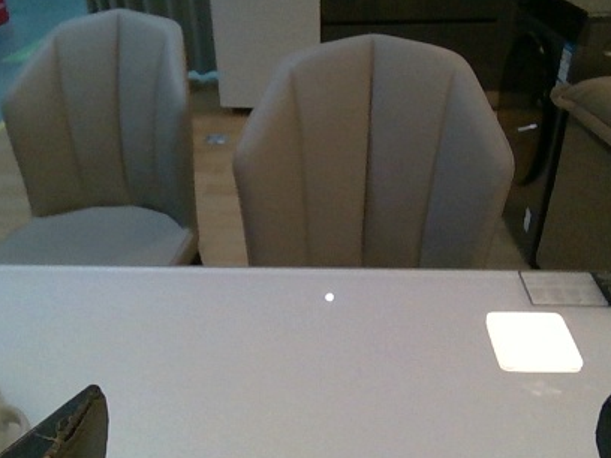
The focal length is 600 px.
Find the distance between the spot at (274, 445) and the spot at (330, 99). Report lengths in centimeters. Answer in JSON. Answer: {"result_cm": 67.5}
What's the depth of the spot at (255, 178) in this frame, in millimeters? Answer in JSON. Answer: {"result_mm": 1028}
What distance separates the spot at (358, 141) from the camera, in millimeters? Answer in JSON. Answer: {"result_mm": 1086}
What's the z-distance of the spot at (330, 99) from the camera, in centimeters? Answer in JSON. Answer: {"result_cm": 105.6}
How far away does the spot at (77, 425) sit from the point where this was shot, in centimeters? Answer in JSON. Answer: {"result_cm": 8.5}
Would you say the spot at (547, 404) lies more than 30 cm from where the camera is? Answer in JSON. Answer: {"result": true}
